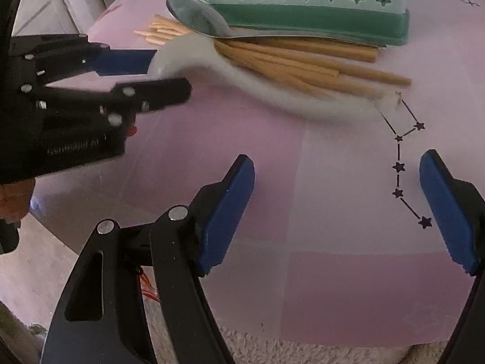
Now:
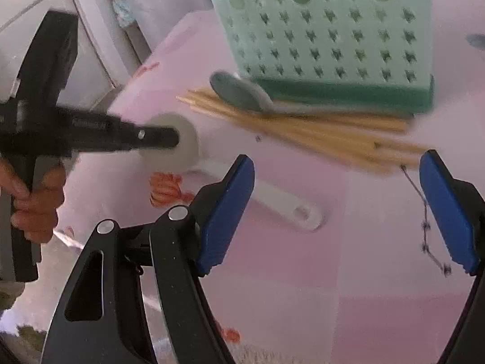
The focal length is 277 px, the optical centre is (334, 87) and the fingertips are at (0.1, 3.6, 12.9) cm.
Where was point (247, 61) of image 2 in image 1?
out of view
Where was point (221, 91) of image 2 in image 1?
[176, 14]
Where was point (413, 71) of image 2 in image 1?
out of view
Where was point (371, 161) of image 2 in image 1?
[334, 90]
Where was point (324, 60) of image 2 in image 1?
out of view
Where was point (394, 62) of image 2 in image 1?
out of view
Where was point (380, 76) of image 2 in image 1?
out of view
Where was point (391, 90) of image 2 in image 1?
[361, 14]
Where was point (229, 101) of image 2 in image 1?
[183, 23]
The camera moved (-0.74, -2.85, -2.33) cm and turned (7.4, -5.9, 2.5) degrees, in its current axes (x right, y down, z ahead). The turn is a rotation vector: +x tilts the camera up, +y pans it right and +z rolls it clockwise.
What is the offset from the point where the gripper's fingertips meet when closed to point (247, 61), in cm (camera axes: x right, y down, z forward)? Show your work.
Same point in image 1: out of view, so can't triangulate
Depth ≈ 24.1 cm
Right of the camera ≈ -7.9 cm
Down from the camera ≈ -2.4 cm
Offset = (right, down, depth) - fingertips = (-7.9, -2.4, 24.1) - (0.1, 3.6, 12.9) = (-8.0, -6.0, 11.2) cm
Is that point where the fingertips would close? no
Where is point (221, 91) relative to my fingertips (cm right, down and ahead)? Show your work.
Same point in image 1: (176, 14)
Lens distortion: too large to triangulate
Depth ≈ 22.5 cm
Right of the camera ≈ -9.8 cm
Down from the camera ≈ 0.3 cm
Offset = (right, down, depth) - fingertips = (-9.8, 0.3, 22.5) - (0.1, 3.6, 12.9) = (-9.9, -3.3, 9.6) cm
Is that point where the fingertips would close? no
